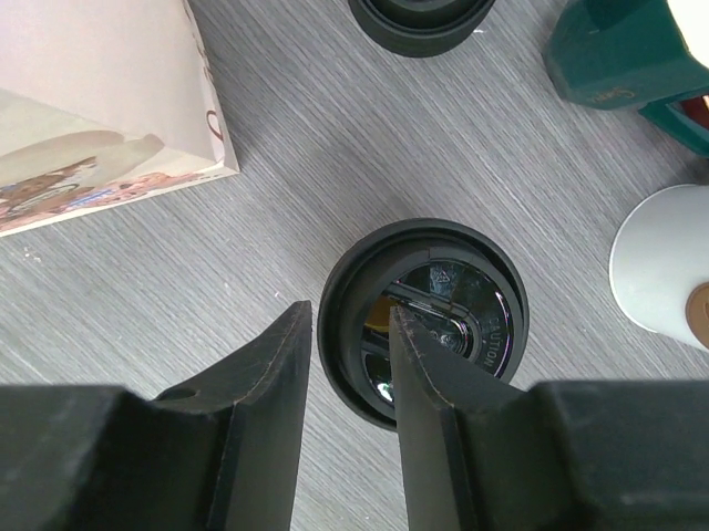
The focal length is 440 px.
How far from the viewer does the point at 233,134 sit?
26.1 cm

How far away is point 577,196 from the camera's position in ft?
0.946

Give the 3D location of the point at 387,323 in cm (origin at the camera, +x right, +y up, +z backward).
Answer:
(1.2, -2.3, -17.1)

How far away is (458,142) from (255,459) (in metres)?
0.248

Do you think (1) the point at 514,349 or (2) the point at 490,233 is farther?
(2) the point at 490,233

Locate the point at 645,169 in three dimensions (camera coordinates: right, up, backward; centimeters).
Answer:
(19.5, 6.4, -29.0)

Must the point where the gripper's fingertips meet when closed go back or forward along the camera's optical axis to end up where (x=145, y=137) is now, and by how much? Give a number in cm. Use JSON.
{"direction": "back", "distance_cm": 3.0}

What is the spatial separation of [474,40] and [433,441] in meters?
0.267

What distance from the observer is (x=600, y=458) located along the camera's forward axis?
0.101ft

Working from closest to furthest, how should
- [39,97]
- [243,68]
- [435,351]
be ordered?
1. [39,97]
2. [435,351]
3. [243,68]

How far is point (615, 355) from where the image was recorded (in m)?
0.310

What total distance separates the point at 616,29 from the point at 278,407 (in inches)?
8.55

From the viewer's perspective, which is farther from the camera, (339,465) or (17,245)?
(339,465)

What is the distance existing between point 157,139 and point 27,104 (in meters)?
0.055

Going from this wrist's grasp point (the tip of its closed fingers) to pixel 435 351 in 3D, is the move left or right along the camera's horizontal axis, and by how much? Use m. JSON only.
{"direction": "right", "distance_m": 0.021}

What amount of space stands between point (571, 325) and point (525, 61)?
18.0cm

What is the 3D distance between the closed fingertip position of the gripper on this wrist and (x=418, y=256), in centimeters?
3.8

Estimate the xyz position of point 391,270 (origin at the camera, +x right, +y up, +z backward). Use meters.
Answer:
(0.013, -0.002, -0.164)

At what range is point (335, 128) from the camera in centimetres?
26.6

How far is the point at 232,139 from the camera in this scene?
0.262 meters

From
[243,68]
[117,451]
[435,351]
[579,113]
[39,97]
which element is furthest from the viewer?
[579,113]

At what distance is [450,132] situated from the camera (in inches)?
10.77

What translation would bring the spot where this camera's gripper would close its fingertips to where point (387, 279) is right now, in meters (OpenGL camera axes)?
(0.014, 0.013, -0.015)

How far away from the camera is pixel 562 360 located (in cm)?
30.6

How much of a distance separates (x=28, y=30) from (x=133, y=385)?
0.827ft

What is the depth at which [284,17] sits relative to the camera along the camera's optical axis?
254mm

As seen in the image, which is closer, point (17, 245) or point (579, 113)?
point (17, 245)
